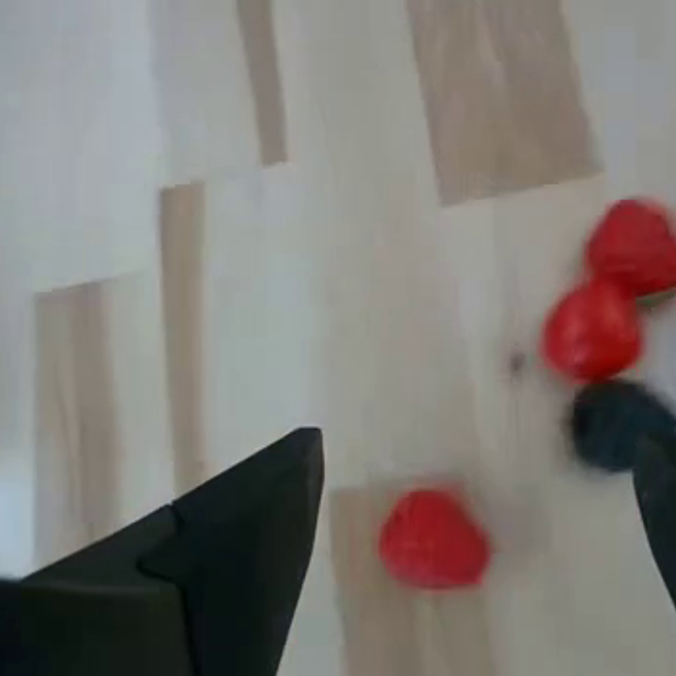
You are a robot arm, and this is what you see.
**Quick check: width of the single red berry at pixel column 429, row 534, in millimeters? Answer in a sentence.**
The physical width of the single red berry at pixel column 429, row 534 comes out to 26 mm.

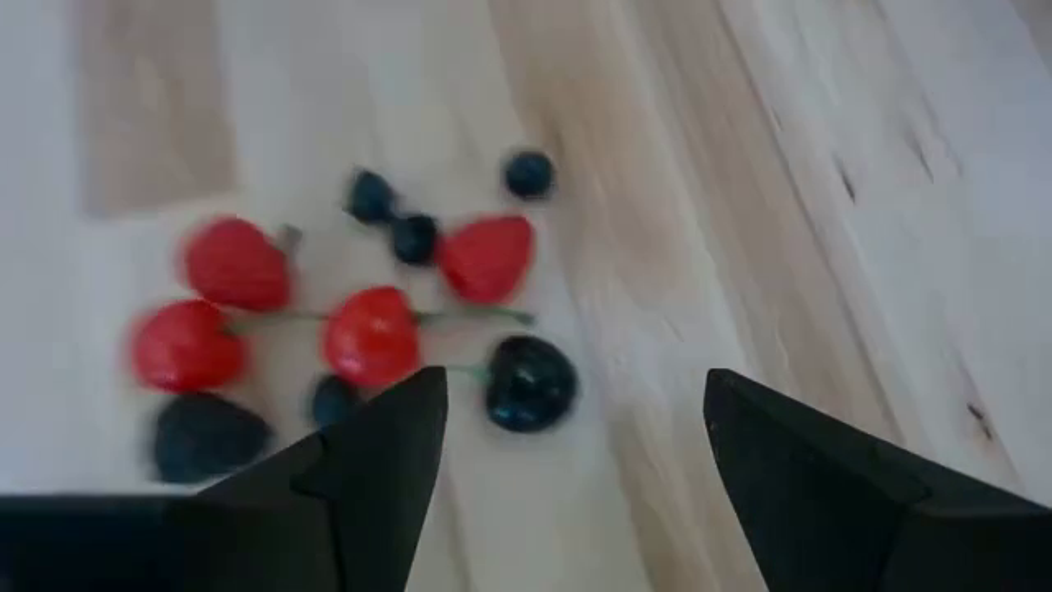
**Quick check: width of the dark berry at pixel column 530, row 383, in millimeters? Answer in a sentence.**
The physical width of the dark berry at pixel column 530, row 383 comes out to 23 mm.

